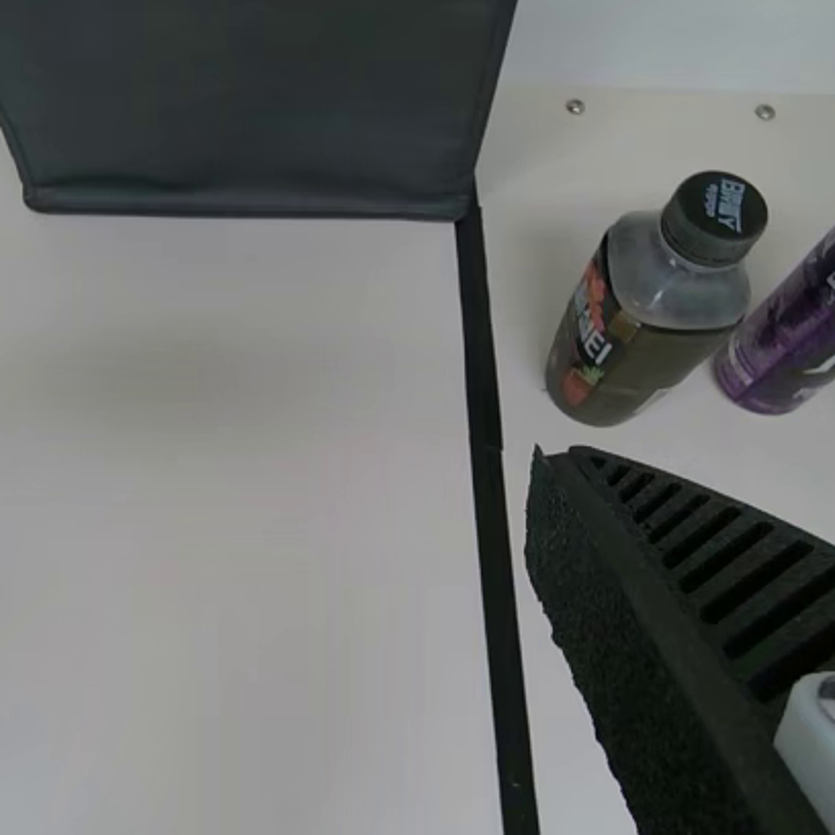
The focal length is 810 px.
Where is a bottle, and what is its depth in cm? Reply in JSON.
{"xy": [662, 297], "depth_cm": 37.1}
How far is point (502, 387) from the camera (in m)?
0.493
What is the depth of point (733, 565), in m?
0.083
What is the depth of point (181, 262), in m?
0.528
